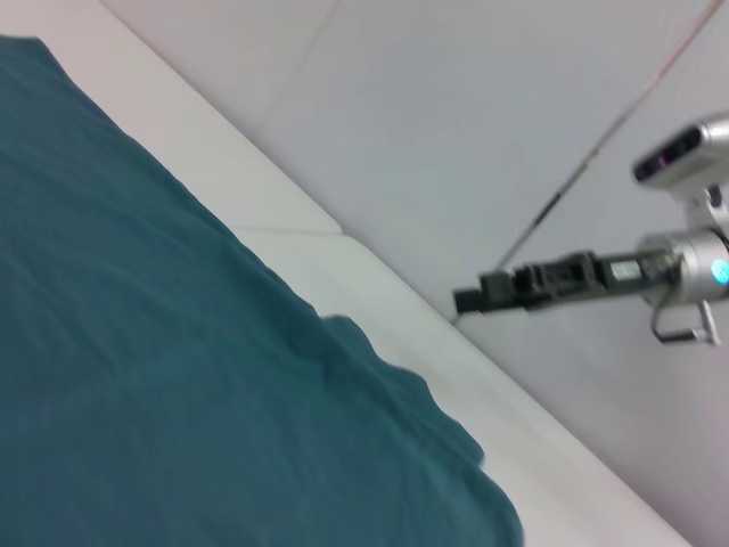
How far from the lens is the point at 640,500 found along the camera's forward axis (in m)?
0.753

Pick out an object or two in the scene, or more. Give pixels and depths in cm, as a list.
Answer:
- pale grey floor [478, 103]: 79.5 cm

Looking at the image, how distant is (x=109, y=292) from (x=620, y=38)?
1.874ft

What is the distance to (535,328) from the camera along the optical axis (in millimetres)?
803

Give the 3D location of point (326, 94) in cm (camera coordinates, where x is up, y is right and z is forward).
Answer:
(23.4, -3.8, 88.4)

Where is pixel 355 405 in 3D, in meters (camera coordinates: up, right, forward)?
(-0.093, 0.000, 0.508)

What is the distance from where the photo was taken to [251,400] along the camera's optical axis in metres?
0.435

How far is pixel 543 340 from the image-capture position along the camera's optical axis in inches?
31.54

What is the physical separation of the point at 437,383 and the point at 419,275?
227mm

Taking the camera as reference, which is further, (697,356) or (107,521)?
(697,356)

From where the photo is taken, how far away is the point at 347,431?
475mm

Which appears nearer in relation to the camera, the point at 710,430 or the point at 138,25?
the point at 710,430

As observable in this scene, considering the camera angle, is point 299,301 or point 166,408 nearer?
point 166,408

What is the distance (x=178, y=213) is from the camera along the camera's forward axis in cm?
59.2

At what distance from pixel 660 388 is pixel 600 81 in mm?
332

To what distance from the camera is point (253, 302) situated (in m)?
0.545

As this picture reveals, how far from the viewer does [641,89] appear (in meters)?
0.719

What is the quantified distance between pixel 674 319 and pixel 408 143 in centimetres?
35.8
